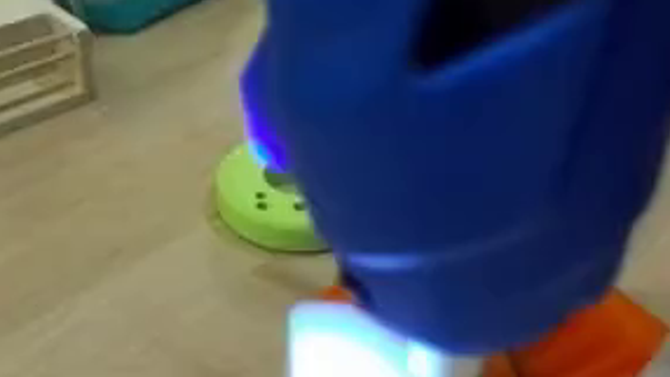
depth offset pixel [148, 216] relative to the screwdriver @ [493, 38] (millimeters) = 370
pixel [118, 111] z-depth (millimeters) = 536
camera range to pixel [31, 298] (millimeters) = 396
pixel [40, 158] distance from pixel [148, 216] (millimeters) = 88
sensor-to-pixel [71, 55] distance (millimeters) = 522
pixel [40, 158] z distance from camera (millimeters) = 489
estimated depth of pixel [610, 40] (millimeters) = 83
